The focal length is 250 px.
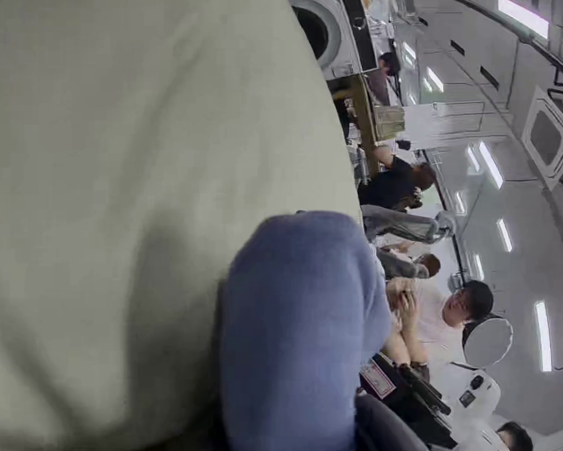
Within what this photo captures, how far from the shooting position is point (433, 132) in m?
5.719

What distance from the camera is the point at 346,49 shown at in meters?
1.059

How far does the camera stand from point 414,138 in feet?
19.420

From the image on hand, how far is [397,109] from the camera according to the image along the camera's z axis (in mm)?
1475

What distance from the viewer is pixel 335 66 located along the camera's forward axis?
115.9 cm
